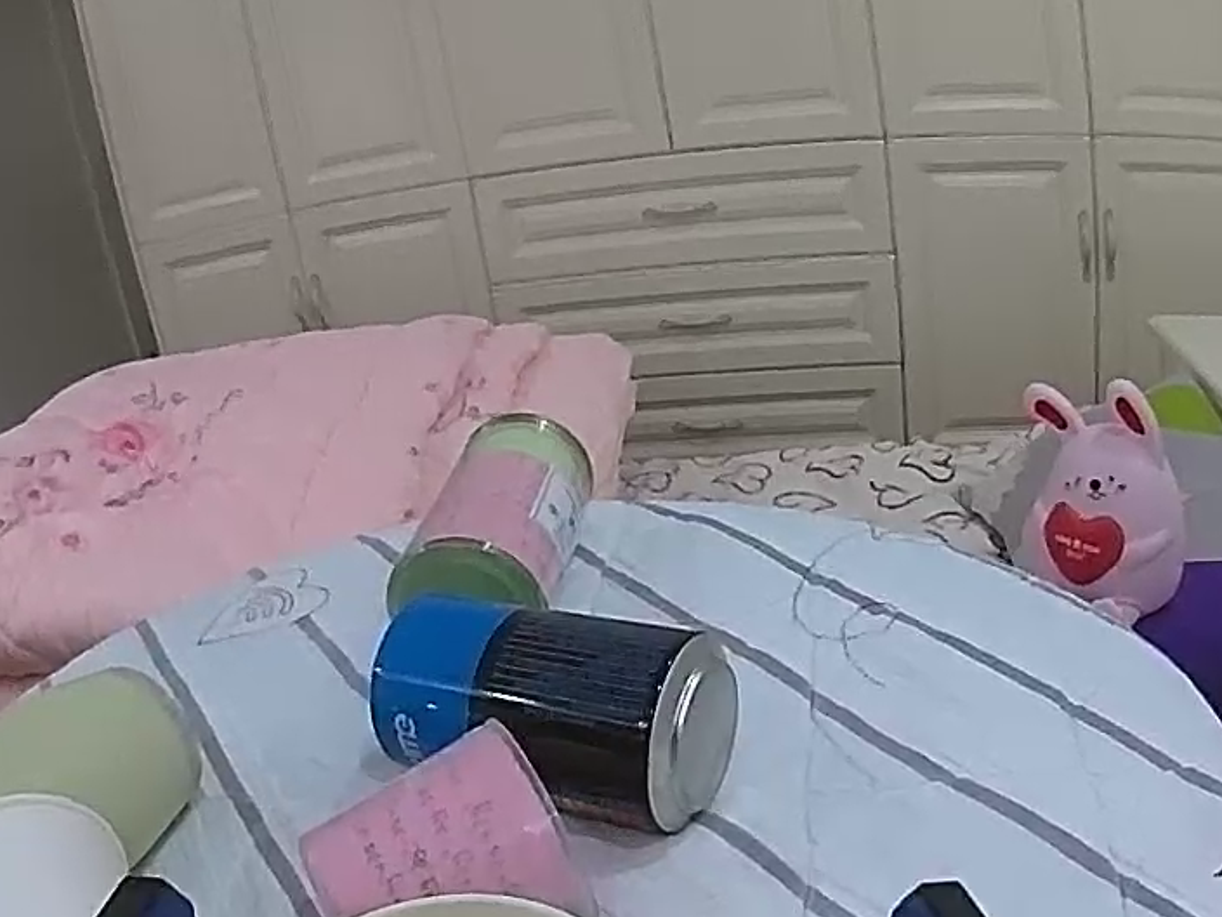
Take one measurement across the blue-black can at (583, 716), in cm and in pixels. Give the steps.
True size ≈ 12.1 cm
Edge pixels: (372, 685), (732, 739)
Apparent size = √((732 − 372)² + (739 − 685)²) = 364 px
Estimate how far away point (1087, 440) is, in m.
0.603
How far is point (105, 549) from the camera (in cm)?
103.1
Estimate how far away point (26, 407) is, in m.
3.109
